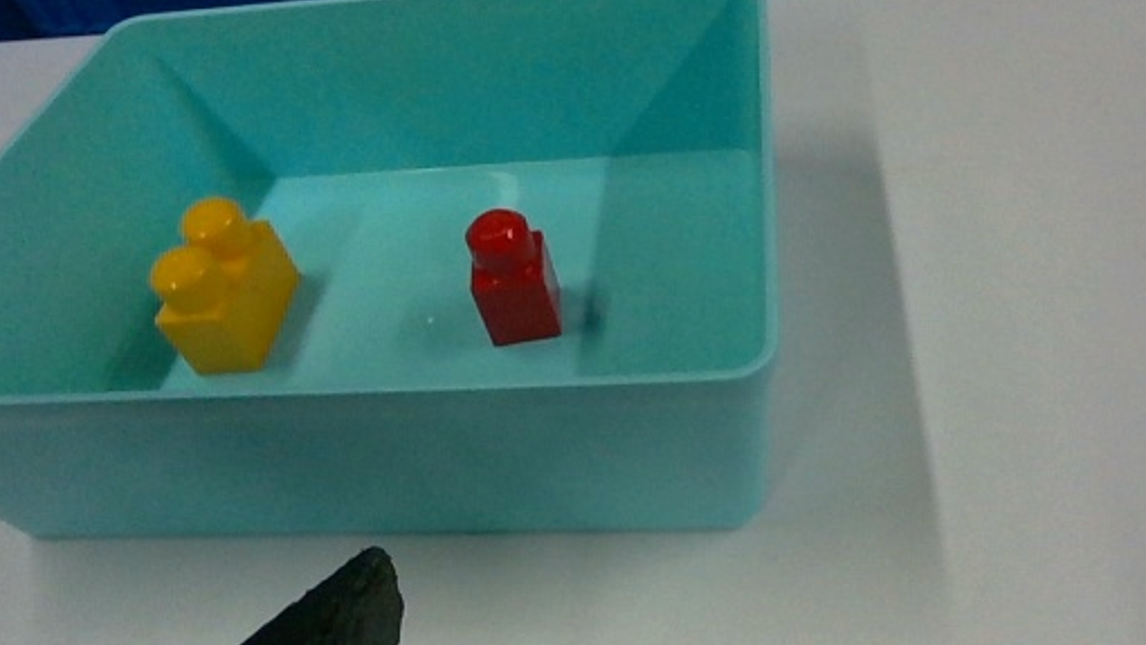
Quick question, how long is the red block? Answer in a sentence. The maximum extent of the red block is roughly 56 mm.
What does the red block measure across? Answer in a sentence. The span of the red block from edge to edge is 31 mm.
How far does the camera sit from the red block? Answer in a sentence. Measured from the camera, the red block is 361 mm away.
